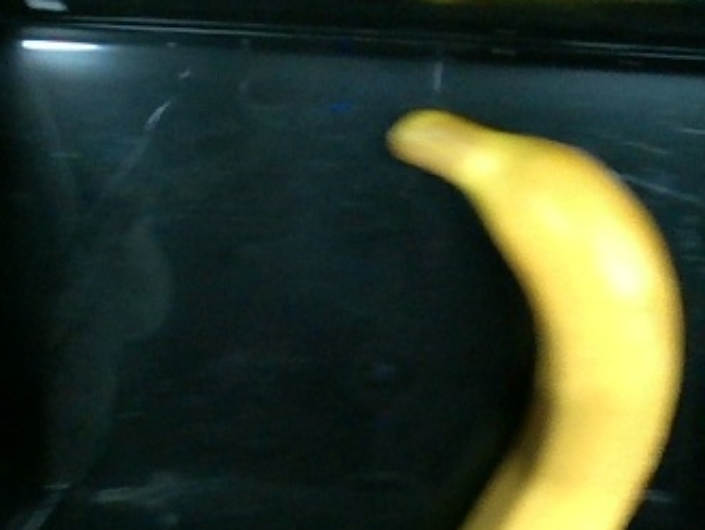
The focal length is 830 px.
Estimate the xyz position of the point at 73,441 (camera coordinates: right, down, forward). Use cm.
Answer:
(-9.9, 6.3, 28.5)

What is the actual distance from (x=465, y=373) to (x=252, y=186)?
0.09m

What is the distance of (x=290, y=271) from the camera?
0.27 m

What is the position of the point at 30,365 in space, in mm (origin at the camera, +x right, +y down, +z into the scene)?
(-112, 35, 279)

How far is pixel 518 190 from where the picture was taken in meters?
0.24

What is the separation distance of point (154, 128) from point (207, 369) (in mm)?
82

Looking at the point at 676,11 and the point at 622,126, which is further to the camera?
the point at 622,126

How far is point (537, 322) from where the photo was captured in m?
0.27

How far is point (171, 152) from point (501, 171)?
4.08 inches

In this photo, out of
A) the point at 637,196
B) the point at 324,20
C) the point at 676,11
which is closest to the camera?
the point at 676,11

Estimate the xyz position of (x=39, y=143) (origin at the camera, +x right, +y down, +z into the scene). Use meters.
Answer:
(-0.101, -0.039, 0.263)

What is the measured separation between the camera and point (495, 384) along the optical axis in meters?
0.28

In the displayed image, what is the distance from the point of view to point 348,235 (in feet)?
0.88

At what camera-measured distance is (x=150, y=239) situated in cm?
26.9

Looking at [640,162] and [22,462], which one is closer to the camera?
[640,162]

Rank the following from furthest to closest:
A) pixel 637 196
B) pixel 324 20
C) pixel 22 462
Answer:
pixel 22 462, pixel 637 196, pixel 324 20

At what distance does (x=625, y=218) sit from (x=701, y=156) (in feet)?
0.16

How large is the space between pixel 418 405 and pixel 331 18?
129 mm

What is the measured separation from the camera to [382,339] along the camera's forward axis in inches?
10.89

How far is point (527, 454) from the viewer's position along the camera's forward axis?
0.26 meters

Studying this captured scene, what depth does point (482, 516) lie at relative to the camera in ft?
0.88

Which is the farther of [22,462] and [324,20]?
[22,462]

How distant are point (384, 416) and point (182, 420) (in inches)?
2.76
